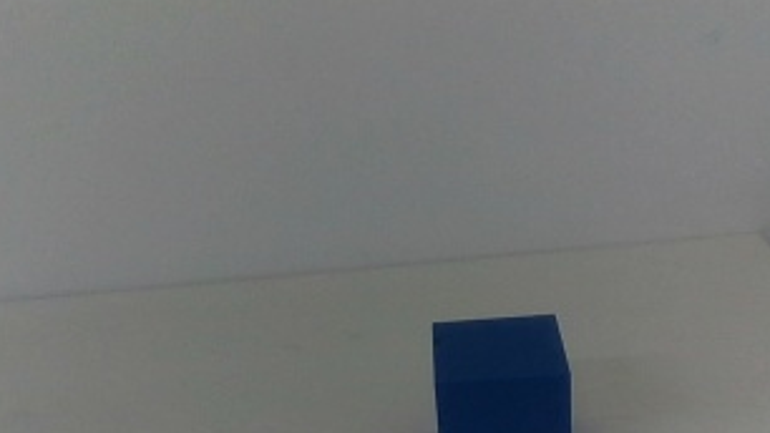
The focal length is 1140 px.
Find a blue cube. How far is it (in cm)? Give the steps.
Position in the image: (504, 404)
Edge pixels: (435, 408), (573, 399)
Size in the image = √((573 - 435)² + (408 - 399)²) = 138 px
Physical size ≈ 5.2 cm
Distance from the camera = focal length · physical size / size in the image = 1140 · 5.2 / 138 = 43.0 cm
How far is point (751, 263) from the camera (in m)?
0.638
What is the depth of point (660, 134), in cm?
64.2
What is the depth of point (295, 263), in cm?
67.0
